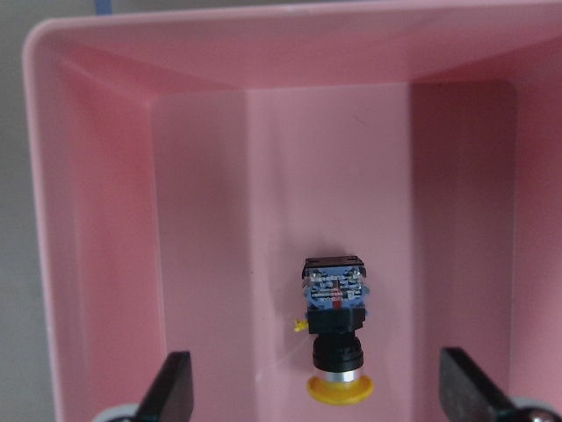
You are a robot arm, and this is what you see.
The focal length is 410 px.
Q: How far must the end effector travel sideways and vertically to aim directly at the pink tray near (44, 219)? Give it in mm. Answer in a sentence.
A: Lining up the fingers on the pink tray near (44, 219) means moving them 105mm to the left and 55mm up.
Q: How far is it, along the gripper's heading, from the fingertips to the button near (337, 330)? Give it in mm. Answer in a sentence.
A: In the gripper's forward direction, the gap from the tips to the button near (337, 330) measures 54mm.
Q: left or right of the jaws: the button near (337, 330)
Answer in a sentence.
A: The button near (337, 330) is positioned to the gripper's right.
